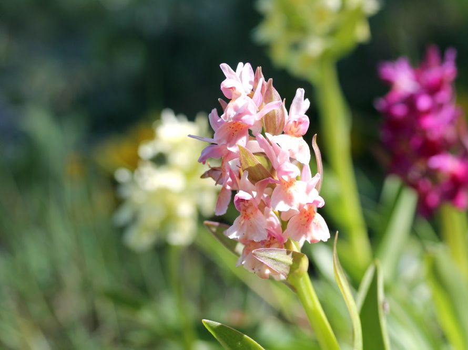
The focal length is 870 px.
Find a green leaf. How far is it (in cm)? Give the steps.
Location: (397, 231)
Opposite edges: (386, 277), (409, 188)
Apparent size = √((409 - 386)² + (277 - 188)²) = 92 px
Real size ≈ 4.1 cm
Depth = focal length · real size / apparent size = 870 · 4.1 / 92 = 38.8 cm
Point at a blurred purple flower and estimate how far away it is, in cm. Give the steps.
Location: (428, 131)
Opposite edges: (406, 59), (446, 200)
Apparent size = √((446 - 406)² + (200 - 59)²) = 147 px
Real size ≈ 6.0 cm
Depth = focal length · real size / apparent size = 870 · 6.0 / 147 = 35.5 cm
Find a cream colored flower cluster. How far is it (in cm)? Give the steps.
Location: (166, 186)
Opposite edges: (147, 247), (184, 117)
Apparent size = √((184 - 147)² + (247 - 117)²) = 135 px
Real size ≈ 5.4 cm
Depth = focal length · real size / apparent size = 870 · 5.4 / 135 = 34.8 cm
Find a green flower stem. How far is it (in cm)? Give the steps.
Location: (341, 159)
Opposite edges: (323, 61), (362, 274)
Apparent size = √((362 - 323)² + (274 - 61)²) = 217 px
Real size ≈ 9.8 cm
Depth = focal length · real size / apparent size = 870 · 9.8 / 217 = 39.3 cm
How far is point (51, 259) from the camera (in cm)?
47.5
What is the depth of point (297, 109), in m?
0.239
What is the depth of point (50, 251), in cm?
47.5
